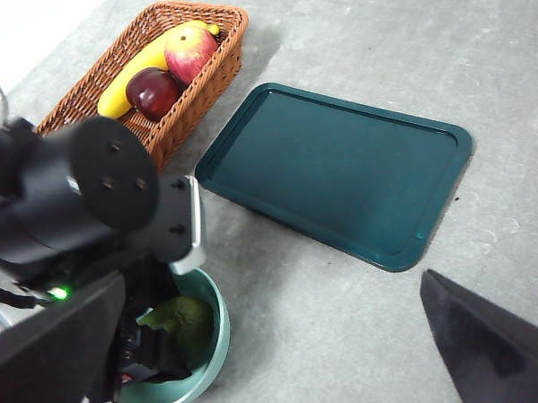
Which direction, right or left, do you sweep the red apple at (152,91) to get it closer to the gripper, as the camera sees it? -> Right
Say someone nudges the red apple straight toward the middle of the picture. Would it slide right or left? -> Right
